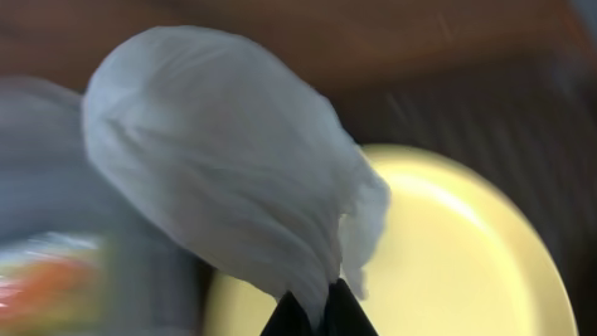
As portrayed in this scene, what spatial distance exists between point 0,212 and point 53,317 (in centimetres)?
6.1

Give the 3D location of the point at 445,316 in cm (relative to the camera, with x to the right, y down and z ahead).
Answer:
(8.1, 8.2, 22.5)

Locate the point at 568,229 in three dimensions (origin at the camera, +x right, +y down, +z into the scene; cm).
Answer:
(17.0, 3.9, 25.0)

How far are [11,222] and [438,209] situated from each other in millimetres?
230

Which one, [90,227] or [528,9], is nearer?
[90,227]

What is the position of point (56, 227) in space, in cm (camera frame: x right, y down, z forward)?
(-12.3, 3.0, 21.2)

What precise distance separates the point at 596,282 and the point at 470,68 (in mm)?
156

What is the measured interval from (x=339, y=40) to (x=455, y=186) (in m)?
0.123

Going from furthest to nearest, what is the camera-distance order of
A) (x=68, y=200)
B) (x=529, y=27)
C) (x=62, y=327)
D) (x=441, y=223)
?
(x=529, y=27) > (x=441, y=223) > (x=68, y=200) > (x=62, y=327)

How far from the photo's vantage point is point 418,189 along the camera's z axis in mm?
242

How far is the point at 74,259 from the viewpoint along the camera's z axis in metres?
0.208

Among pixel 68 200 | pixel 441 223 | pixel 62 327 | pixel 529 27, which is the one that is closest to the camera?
pixel 62 327

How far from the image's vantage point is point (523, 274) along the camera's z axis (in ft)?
0.739

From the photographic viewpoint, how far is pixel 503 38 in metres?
0.290

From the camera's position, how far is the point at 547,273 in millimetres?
219

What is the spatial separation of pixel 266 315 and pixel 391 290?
0.070 m

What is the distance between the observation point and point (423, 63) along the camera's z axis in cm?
27.4

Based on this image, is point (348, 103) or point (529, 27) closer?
point (348, 103)

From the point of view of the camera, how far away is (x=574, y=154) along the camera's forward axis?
0.267 m

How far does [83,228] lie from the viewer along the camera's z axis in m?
0.215

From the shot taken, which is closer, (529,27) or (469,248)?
(469,248)

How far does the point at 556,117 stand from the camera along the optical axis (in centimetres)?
27.4
